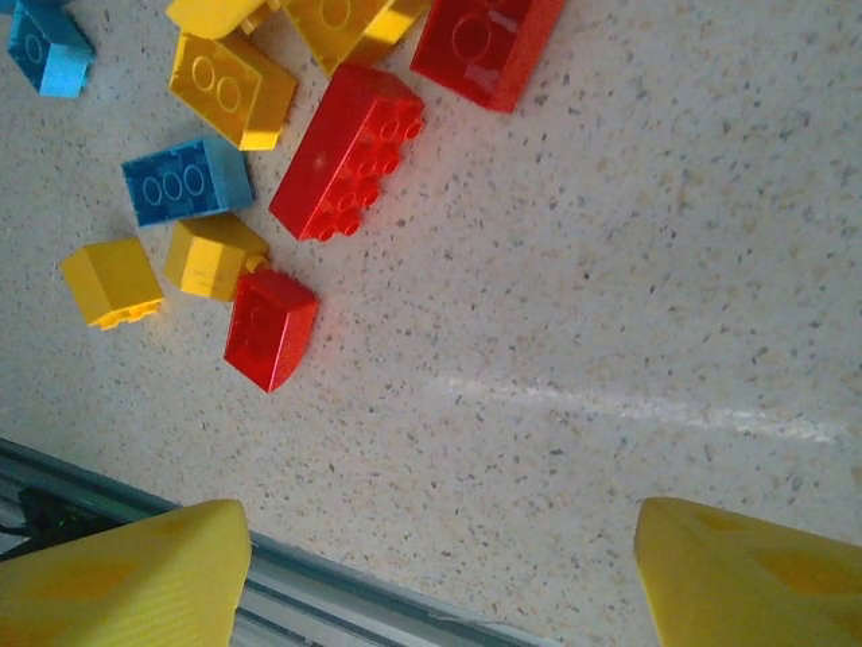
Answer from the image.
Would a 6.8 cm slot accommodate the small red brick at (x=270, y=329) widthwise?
Yes
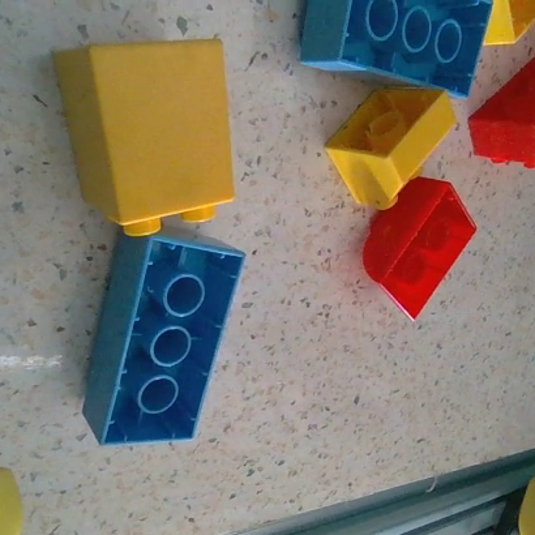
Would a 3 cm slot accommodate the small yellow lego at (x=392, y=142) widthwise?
No
